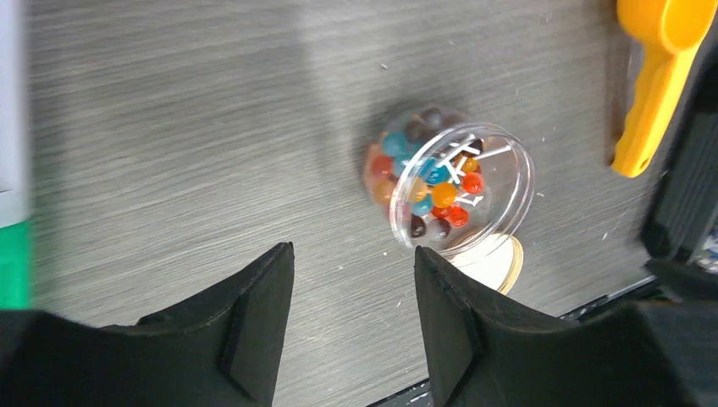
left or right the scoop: right
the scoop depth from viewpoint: 21.8 centimeters
